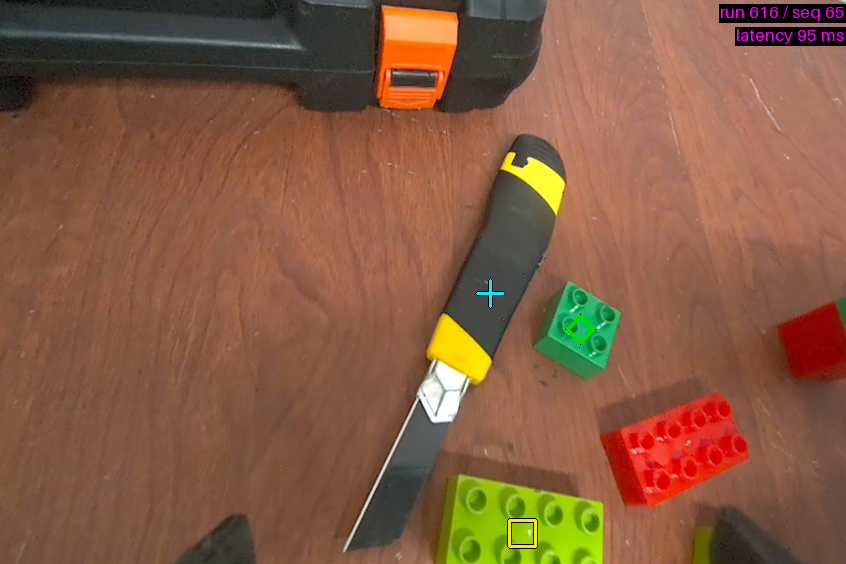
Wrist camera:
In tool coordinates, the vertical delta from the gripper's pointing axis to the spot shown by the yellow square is 8.1 centimetres down.
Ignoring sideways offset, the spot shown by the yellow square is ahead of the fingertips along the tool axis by 5.3 centimetres.
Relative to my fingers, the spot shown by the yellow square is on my right.
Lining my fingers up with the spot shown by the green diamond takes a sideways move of 4.4 centimetres right.
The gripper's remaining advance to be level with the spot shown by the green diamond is 12.2 centimetres.
